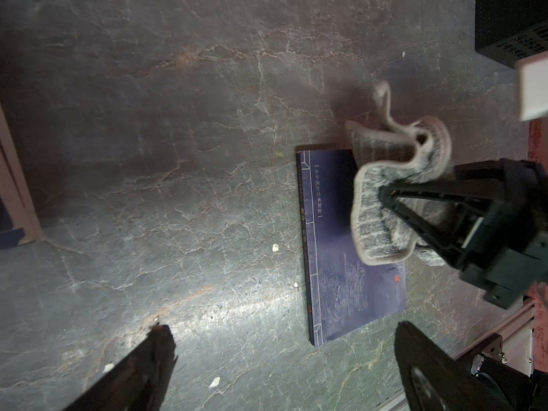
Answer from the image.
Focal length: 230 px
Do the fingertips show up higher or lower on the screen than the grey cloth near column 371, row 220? Lower
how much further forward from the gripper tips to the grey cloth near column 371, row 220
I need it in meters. 0.117 meters
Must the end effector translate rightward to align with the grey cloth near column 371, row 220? Yes
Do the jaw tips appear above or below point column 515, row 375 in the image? Above
